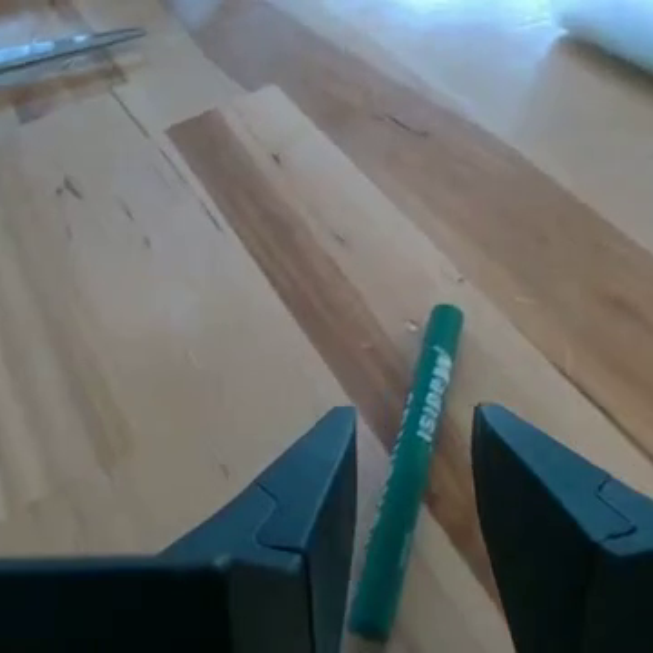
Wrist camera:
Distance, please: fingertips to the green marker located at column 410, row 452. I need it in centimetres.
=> Around 1.6 centimetres.
